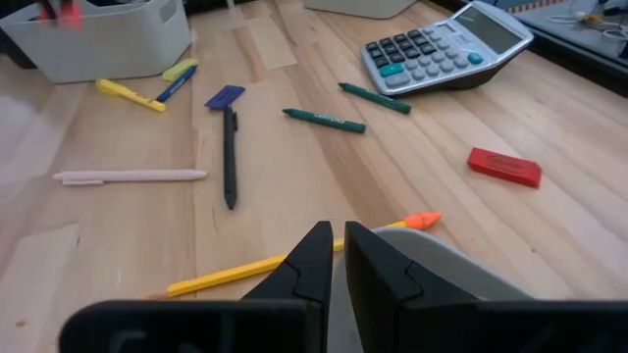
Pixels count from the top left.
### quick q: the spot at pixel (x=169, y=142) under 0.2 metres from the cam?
Nope

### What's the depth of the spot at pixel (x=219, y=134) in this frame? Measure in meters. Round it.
0.31 metres

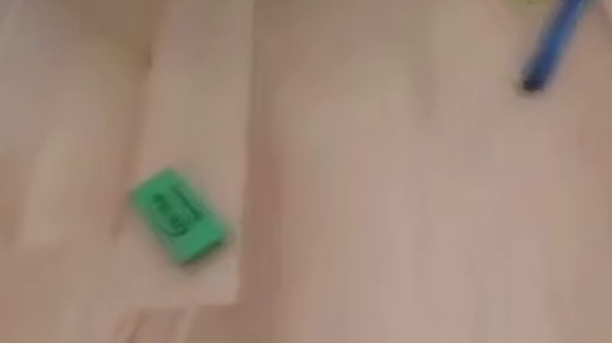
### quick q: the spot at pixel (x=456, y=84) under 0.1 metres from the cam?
Nope

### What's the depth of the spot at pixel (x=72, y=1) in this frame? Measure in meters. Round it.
0.39 metres

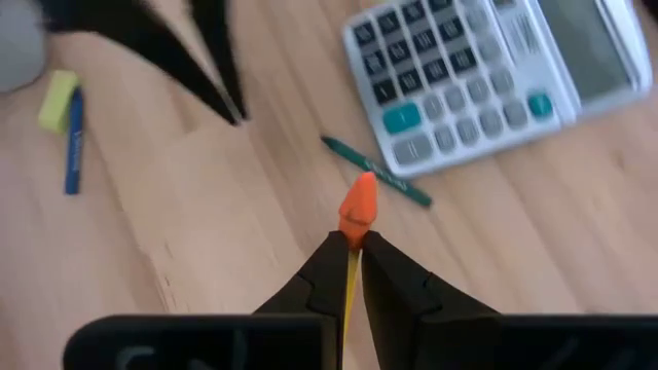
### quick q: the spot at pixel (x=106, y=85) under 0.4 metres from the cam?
Yep

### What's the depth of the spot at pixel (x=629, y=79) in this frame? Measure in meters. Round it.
0.18 metres

